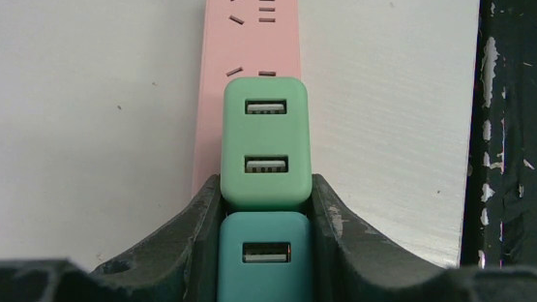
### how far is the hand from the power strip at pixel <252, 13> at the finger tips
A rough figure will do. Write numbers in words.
three inches

